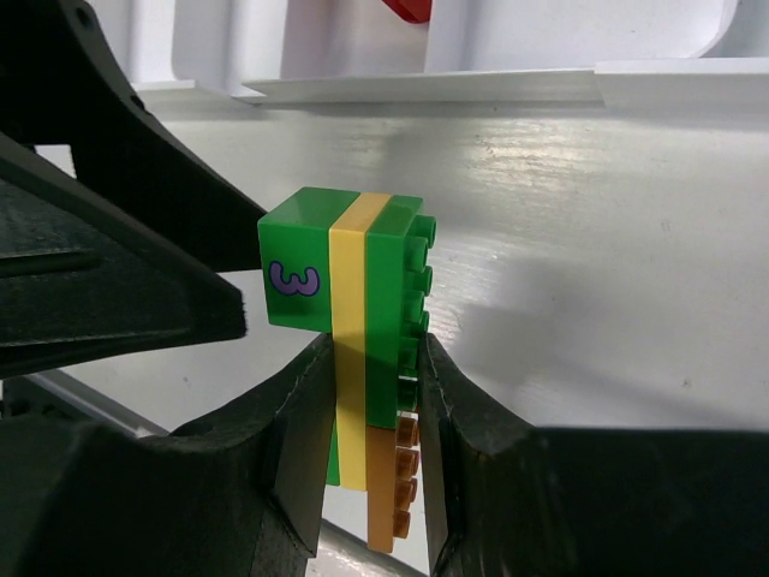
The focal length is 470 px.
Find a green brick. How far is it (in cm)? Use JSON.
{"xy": [294, 231], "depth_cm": 12.1}
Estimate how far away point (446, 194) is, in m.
0.23
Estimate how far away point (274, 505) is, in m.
0.07
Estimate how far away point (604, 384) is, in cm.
20.1
